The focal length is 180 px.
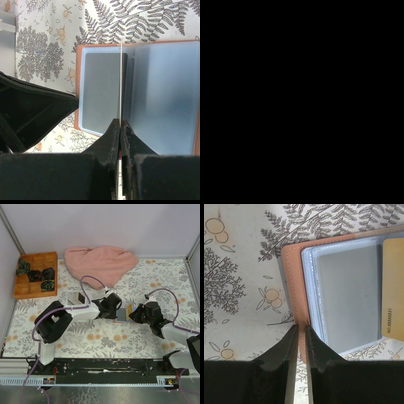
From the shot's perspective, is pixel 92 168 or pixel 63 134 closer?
pixel 92 168

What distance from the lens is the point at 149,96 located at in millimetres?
155

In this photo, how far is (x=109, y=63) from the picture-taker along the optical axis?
183 millimetres

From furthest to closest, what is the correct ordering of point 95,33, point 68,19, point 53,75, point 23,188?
1. point 53,75
2. point 68,19
3. point 95,33
4. point 23,188

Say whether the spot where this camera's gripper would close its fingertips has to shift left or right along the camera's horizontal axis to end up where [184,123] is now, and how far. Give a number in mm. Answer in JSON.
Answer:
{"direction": "right", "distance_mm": 49}

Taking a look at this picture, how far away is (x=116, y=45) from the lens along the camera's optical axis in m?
0.192

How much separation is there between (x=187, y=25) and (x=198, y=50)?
3.4cm

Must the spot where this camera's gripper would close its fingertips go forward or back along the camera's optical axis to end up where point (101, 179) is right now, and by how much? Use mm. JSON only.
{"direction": "back", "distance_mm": 102}

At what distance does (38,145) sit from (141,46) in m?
0.231

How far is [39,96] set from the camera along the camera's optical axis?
18.6cm

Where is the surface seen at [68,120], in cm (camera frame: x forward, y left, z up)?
(25.0, 4.2, -2.7)

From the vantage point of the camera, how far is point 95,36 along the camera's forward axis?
211mm

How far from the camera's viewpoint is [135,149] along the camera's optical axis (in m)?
0.082

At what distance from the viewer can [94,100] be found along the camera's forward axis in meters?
0.200

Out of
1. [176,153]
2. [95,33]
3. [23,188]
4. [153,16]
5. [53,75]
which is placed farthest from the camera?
[53,75]

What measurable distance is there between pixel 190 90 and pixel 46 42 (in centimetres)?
21.7

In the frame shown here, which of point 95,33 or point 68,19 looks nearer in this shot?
point 95,33

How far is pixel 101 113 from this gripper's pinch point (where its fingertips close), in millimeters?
49

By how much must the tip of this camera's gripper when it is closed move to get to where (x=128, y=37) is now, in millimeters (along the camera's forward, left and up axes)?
(34, -12, 84)

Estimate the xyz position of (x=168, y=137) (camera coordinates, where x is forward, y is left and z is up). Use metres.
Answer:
(0.146, -0.058, -0.032)

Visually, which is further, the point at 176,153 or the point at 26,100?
the point at 26,100

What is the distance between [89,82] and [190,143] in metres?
0.122

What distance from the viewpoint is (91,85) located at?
0.203 metres

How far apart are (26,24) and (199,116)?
0.965 ft

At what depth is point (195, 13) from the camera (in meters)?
0.140

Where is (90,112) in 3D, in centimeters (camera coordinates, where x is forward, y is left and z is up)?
(20.6, 1.0, -1.4)

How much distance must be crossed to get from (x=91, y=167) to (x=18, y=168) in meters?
0.013
